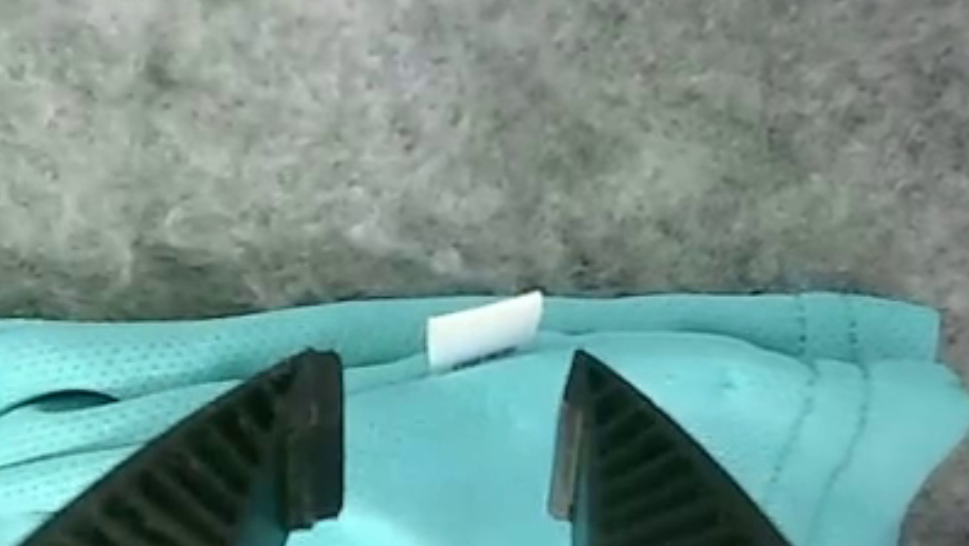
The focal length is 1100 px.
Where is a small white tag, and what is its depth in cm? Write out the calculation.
Pixel: (488, 331)
Endpoints: (426, 346), (542, 317)
Size in pixels = sqrt((542 - 426)**2 + (346 - 317)**2) = 120 px
Real size ~ 1.7 cm
Depth = focal length * real size / size in pixels = 1100 * 1.7 / 120 = 15.6 cm
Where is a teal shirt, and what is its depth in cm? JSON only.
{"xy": [764, 432], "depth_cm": 14.9}
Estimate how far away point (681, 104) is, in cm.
14.3
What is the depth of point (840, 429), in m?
0.148
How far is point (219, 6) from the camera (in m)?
0.137
